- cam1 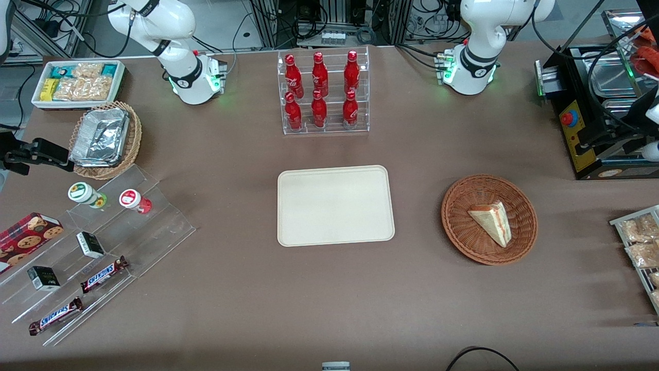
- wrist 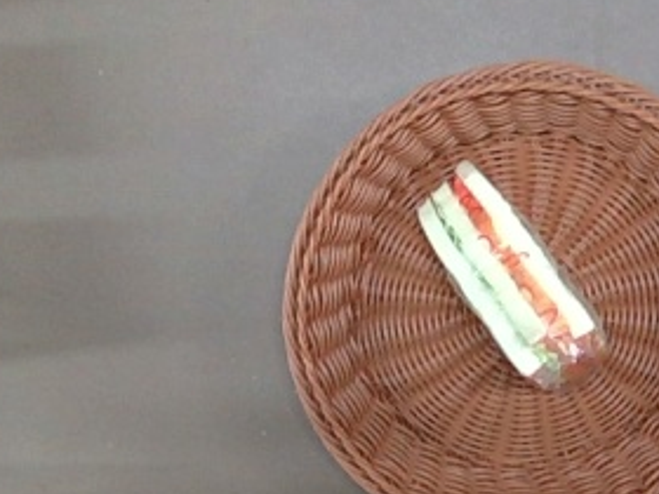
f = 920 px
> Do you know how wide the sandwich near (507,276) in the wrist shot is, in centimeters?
5.0 cm
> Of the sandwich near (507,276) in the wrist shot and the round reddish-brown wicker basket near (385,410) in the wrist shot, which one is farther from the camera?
The round reddish-brown wicker basket
